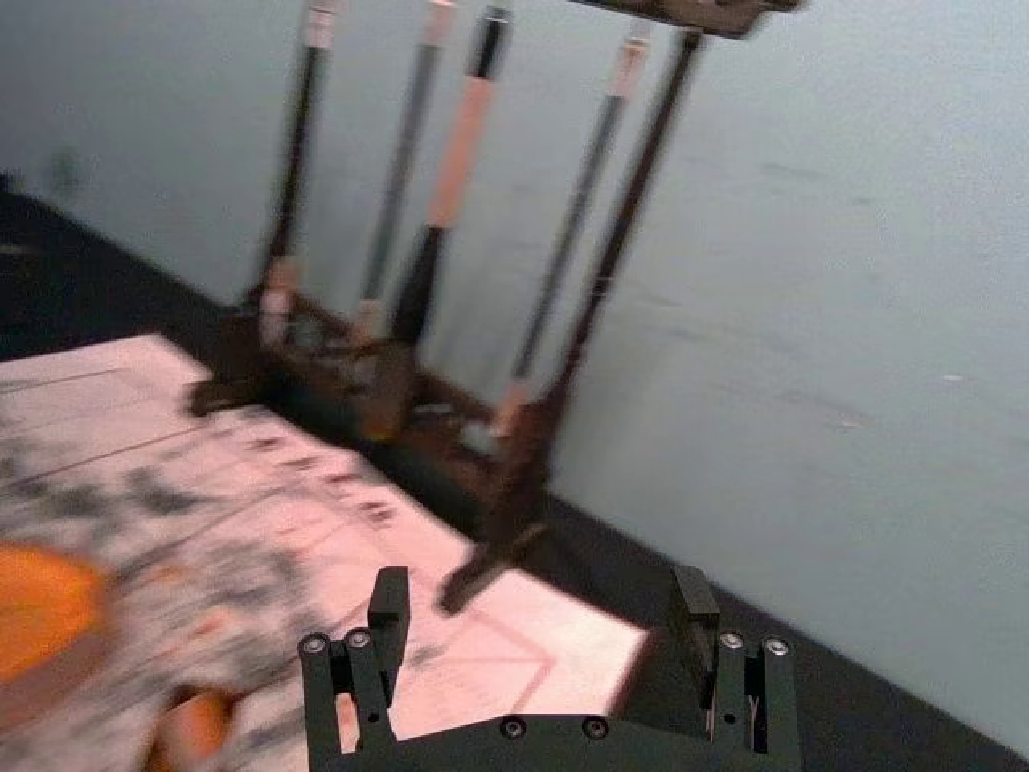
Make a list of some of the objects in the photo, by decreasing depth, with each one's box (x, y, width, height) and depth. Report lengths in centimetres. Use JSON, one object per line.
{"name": "dark wooden brush rack", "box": [190, 0, 609, 613], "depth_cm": 36.7}
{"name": "white paper sheet", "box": [0, 336, 645, 436], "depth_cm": 36.1}
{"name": "orange round object", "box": [0, 544, 108, 186], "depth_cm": 27.8}
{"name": "small orange object", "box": [143, 688, 97, 84], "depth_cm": 19.5}

